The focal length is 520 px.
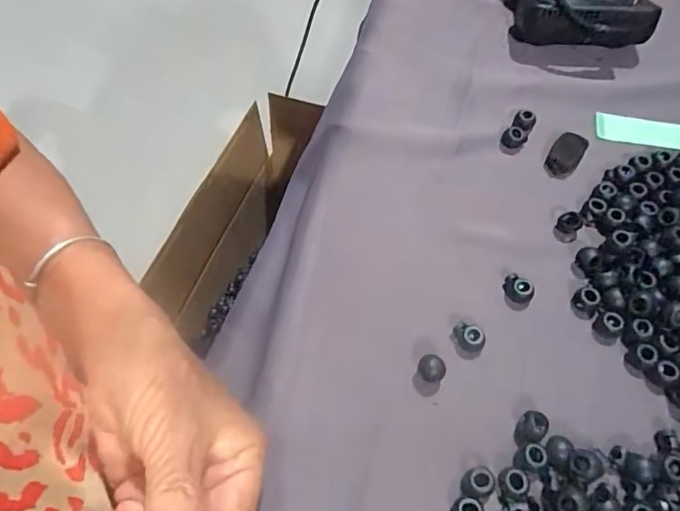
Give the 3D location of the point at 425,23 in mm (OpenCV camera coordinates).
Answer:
(75, -206, 461)

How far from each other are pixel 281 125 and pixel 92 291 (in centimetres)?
52.9

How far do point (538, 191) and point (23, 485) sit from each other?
1.114 feet

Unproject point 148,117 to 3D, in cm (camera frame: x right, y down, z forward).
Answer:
(-42.9, -31.0, 116.8)

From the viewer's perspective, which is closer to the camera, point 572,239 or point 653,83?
point 572,239

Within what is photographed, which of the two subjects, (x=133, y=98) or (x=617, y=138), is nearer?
(x=617, y=138)

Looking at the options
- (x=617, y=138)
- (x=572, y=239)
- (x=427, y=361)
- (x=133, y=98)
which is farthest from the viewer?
(x=133, y=98)

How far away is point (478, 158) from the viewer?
383 millimetres

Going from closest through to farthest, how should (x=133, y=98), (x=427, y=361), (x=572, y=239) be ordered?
(x=427, y=361), (x=572, y=239), (x=133, y=98)

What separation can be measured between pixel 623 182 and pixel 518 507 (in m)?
0.23

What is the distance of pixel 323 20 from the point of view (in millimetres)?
1042

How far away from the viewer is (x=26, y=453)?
206 millimetres

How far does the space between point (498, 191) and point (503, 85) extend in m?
0.10

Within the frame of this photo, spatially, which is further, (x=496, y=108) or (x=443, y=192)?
(x=496, y=108)

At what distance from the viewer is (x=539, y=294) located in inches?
13.22

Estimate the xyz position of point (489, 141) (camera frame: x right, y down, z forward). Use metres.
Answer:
(0.112, -0.086, 0.391)

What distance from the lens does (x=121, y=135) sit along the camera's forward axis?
117.2 centimetres

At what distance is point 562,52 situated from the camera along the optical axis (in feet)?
1.44

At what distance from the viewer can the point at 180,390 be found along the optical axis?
23.1cm

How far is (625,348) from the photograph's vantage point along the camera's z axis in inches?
12.20

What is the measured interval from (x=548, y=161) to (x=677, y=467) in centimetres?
20.9

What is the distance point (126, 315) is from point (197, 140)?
100.9 centimetres

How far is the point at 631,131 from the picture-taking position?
1.293 ft
